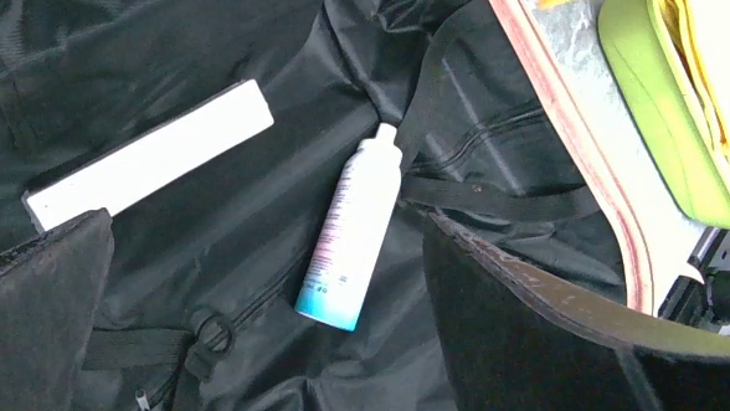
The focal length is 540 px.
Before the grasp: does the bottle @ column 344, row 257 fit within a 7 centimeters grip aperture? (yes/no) Yes.
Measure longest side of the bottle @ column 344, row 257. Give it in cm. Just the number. 15.6
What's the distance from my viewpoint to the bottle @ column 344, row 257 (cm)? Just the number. 37.4
